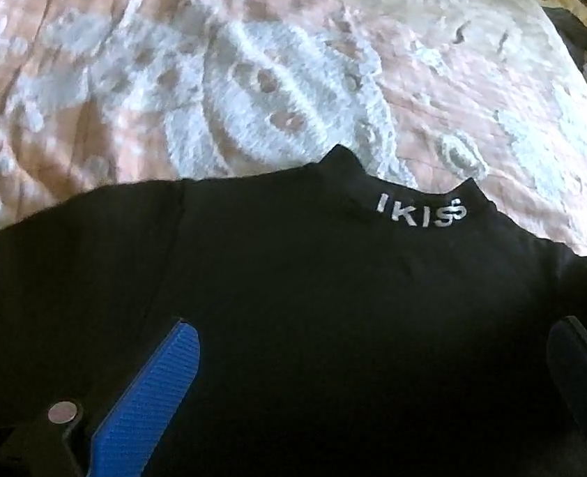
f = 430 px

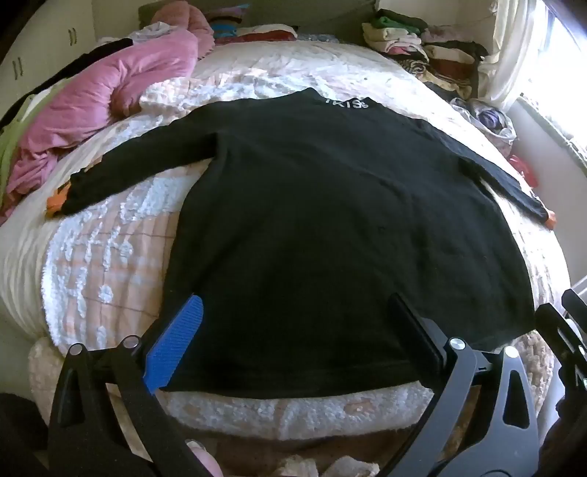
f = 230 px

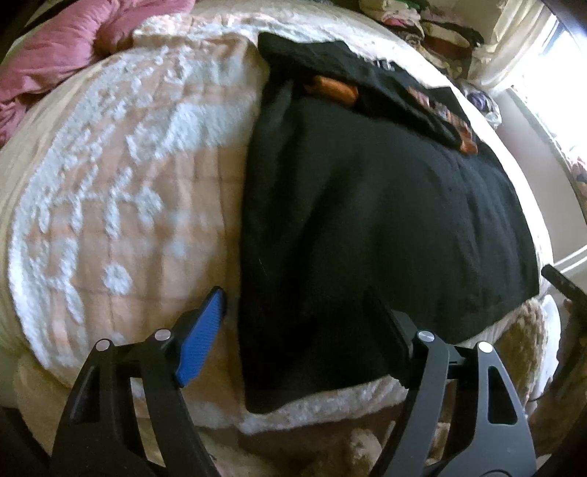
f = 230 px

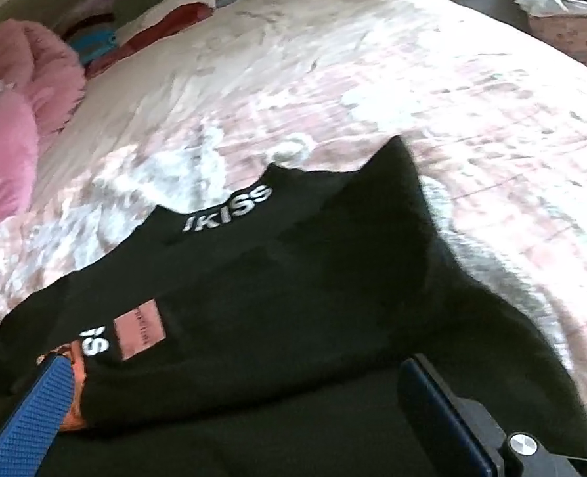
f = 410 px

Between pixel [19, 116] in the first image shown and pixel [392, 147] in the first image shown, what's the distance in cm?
32.7 cm
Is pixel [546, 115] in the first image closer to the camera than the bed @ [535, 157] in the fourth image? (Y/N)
N
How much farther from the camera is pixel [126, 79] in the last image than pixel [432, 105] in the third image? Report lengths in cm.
87.3 cm
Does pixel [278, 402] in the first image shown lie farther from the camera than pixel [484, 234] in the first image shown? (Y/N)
N
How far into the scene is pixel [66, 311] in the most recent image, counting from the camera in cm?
35.2 cm
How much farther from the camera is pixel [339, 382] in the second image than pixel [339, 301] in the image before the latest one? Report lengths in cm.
2.2 cm
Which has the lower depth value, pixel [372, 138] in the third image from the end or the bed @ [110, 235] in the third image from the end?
The bed @ [110, 235] in the third image from the end
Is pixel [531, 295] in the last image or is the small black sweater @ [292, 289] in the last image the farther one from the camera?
The small black sweater @ [292, 289] in the last image
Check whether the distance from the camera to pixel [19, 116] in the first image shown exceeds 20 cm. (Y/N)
Y
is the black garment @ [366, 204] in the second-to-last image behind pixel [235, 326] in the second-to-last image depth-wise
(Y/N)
Y
